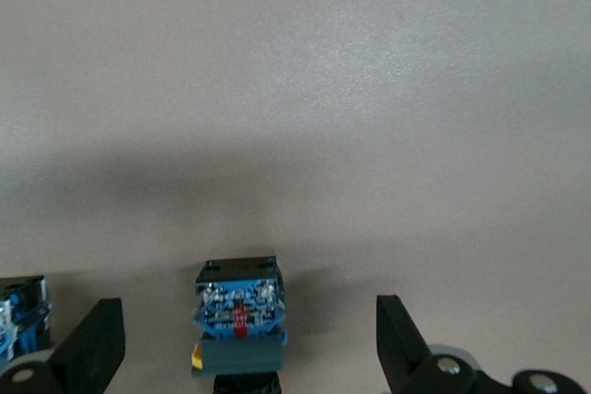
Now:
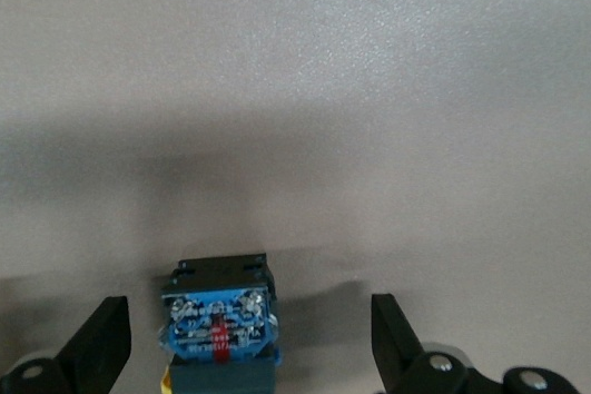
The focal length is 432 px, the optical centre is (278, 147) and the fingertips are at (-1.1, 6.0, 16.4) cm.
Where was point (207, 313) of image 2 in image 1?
[230, 298]
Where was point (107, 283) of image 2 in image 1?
[149, 276]
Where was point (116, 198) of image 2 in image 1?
[157, 209]
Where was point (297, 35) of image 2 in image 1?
[302, 83]
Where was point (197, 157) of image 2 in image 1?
[222, 178]
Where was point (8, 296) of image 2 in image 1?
[70, 286]
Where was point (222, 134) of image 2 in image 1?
[242, 160]
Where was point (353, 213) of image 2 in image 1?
[346, 224]
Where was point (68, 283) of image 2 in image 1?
[118, 276]
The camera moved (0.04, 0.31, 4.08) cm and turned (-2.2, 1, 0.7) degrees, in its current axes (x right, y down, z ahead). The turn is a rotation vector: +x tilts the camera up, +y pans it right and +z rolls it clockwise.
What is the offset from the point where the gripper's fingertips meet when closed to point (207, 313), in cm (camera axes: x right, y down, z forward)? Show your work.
In image 1: (230, 298)
Lens distortion: small
Corrected for the turn = (230, 298) rotated by (2.2, -1, -0.7) degrees = (225, 281)
Shift in y = 281 - 313 = -32 px
Pixels from centre = 281 - 147 = 134 px
Depth = (focal length * move down - pixels from centre * move ahead) / shift = (432 * 0.31 - 134 * 4.08) / (-32) = (133.92 - 546.72) / (-32) = -412.8 / (-32) = 12.9 cm
Right of the camera = (x - centre x) * depth / focal length = (207 - 278) * 12.9 / 432 = -2.1 cm
Down from the camera = (y - centre y) * depth / focal length = (313 - 147) * 12.9 / 432 = 5.0 cm
Offset = (right, down, depth) - fingertips = (-2.1, 5.0, 12.9) - (-1.1, 6.0, 16.4) = (-1.0, -1.0, -3.5) cm
Would closing now pinch that exact spot? maybe
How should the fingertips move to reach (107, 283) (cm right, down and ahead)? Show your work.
In image 1: (149, 276)
Lens distortion: small
Corrected for the turn = (149, 276) rotated by (2.2, -1, -0.7) degrees = (144, 260)
Shift in x = 144 - 107 = 37 px
Pixels from centre = 144 - 278 = -134 px
Depth = (focal length * move right - pixels from centre * move ahead) / shift = (432 * 0.04 - (-134) * 4.08) / 37 = (17.28 - (-546.72)) / 37 = 564 / 37 = 15.2 cm
Right of the camera = (x - centre x) * depth / focal length = (107 - 278) * 15.2 / 432 = -6.0 cm
Down from the camera = (y - centre y) * depth / focal length = (283 - 147) * 15.2 / 432 = 4.8 cm
Offset = (right, down, depth) - fingertips = (-6.0, 4.8, 15.2) - (-1.1, 6.0, 16.4) = (-4.9, -1.2, -1.2) cm
Would closing now pinch that exact spot? maybe
